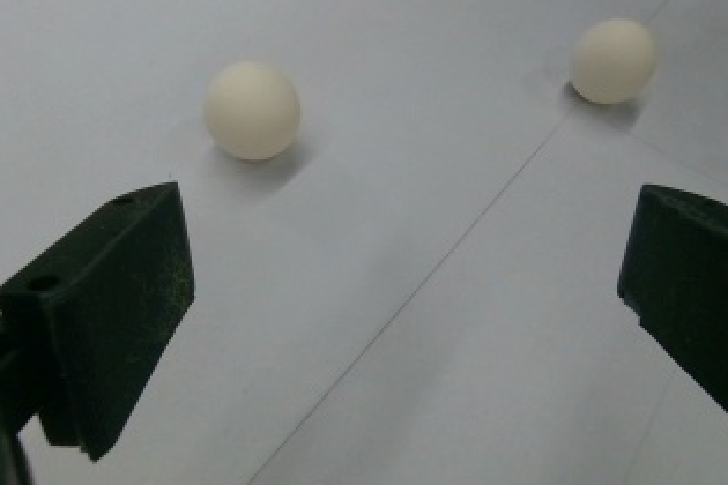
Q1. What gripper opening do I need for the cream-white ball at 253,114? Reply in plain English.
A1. The real-world width of the cream-white ball at 253,114 is close to 0.037 meters.

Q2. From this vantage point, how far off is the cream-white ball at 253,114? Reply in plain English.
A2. The camera sees the cream-white ball at 253,114 at a depth of 0.195 meters.

